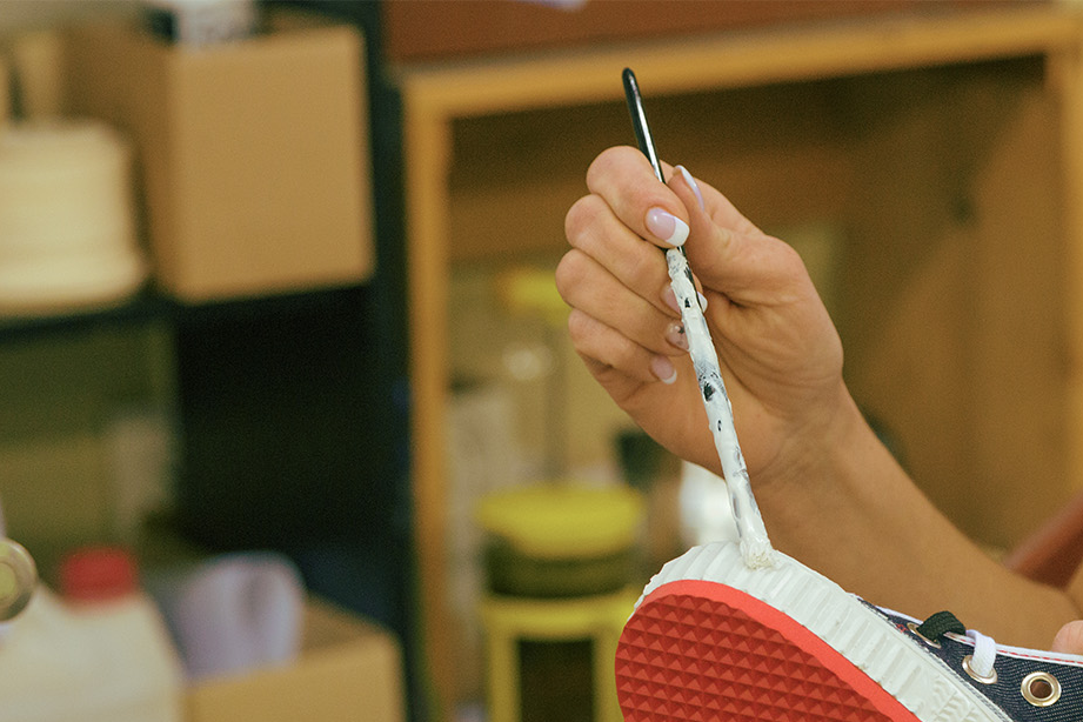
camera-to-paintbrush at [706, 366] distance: 0.880 meters
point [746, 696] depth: 0.843 meters
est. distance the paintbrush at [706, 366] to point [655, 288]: 0.048 meters
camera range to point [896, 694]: 0.841 meters
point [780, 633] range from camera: 0.831 meters
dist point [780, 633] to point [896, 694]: 0.040 meters
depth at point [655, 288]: 0.916 meters
